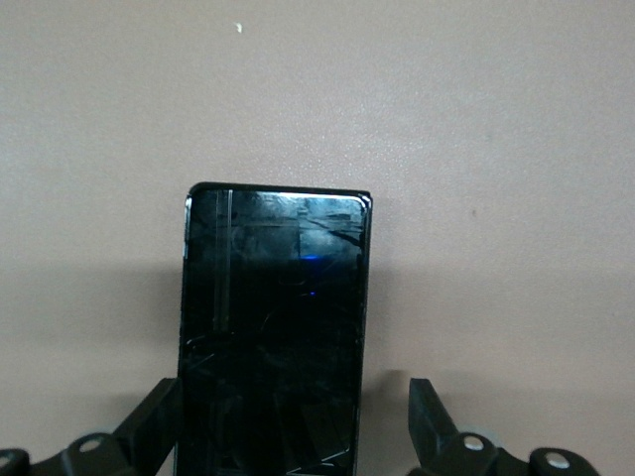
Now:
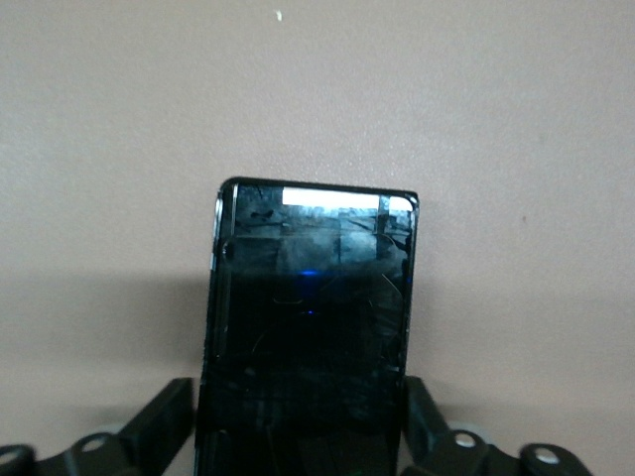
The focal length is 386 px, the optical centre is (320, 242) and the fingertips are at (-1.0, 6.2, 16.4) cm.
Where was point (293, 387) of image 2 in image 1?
[261, 373]
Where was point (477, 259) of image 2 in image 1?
[431, 251]
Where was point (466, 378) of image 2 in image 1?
[423, 360]
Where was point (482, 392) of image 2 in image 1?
[438, 372]
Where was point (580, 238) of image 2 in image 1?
[527, 229]
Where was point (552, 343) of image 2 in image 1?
[501, 326]
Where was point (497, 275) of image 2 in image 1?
[450, 265]
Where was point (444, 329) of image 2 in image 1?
[401, 316]
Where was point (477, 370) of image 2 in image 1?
[433, 352]
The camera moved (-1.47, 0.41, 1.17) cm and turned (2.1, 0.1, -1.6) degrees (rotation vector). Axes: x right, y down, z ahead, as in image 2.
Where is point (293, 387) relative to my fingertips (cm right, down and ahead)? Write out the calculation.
In image 1: (261, 373)
Lens distortion: small
Corrected for the turn = (261, 373) rotated by (-2.1, -0.1, 1.6) degrees = (256, 387)
Parallax in x = 256 − 293 = -37 px
Pixels from centre = 256 − 320 = -64 px
Depth = (focal length × move right − pixels from centre × move ahead) ÷ parallax = (386 × (-1.47) − (-64) × 1.17) ÷ (-37) = (-567.42 − (-74.88)) ÷ (-37) = -492.54 ÷ (-37) = 13.3 cm
Right of the camera = (x − centre x) × depth ÷ focal length = (293 − 320) × 13.3 ÷ 386 = -0.9 cm
Down from the camera = (y − centre y) × depth ÷ focal length = (387 − 242) × 13.3 ÷ 386 = 5.0 cm
From the fingertips = (right, down, depth) − fingertips = (-0.9, 5.0, 13.3) − (-1.0, 6.2, 16.4) = (0.1, -1.2, -3.1) cm
Is that point where the fingertips would close? maybe
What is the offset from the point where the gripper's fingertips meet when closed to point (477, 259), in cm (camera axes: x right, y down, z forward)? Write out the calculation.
In image 1: (431, 251)
Lens distortion: small
Corrected for the turn = (431, 251) rotated by (-2.1, -0.1, 1.6) degrees = (430, 268)
Parallax in x = 430 − 477 = -47 px
Pixels from centre = 430 − 320 = 110 px
Depth = (focal length × move right − pixels from centre × move ahead) ÷ parallax = (386 × (-1.47) − 110 × 1.17) ÷ (-47) = (-567.42 − 128.7) ÷ (-47) = -696.12 ÷ (-47) = 14.8 cm
Right of the camera = (x − centre x) × depth ÷ focal length = (477 − 320) × 14.8 ÷ 386 = 6.0 cm
Down from the camera = (y − centre y) × depth ÷ focal length = (259 − 242) × 14.8 ÷ 386 = 0.7 cm
From the fingertips = (right, down, depth) − fingertips = (6.0, 0.7, 14.8) − (-1.0, 6.2, 16.4) = (7.0, -5.5, -1.6) cm
Is that point where the fingertips would close? no
